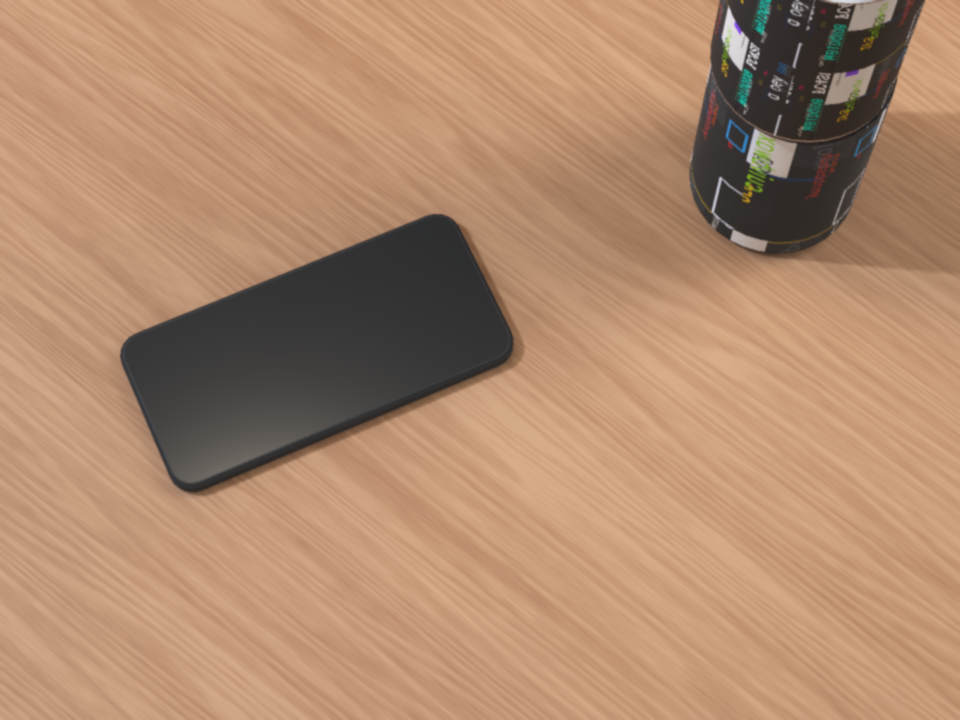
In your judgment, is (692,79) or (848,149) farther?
(692,79)

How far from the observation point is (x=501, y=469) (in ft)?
3.039

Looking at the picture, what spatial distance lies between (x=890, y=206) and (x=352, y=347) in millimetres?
248

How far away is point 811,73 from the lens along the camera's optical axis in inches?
31.88

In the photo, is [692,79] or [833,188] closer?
[833,188]

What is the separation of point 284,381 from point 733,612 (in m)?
0.212

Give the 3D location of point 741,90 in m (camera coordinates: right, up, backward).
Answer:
(0.101, 0.104, -0.846)

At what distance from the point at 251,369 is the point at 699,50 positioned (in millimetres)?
255

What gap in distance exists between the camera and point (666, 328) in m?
0.952

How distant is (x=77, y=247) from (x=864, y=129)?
34.4cm

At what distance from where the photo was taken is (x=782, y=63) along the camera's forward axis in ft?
2.659

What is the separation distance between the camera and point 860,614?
904mm

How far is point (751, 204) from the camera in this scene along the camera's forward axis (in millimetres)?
925

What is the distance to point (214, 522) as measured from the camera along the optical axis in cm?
91.6

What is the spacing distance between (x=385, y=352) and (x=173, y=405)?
9.2 centimetres

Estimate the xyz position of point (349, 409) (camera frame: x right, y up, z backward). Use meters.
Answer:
(-0.055, -0.021, -0.927)

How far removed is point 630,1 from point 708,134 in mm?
125

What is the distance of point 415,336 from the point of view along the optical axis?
3.085 ft

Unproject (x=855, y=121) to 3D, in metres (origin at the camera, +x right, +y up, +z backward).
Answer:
(0.145, 0.092, -0.851)

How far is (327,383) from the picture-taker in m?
0.932

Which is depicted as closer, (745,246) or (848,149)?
(848,149)
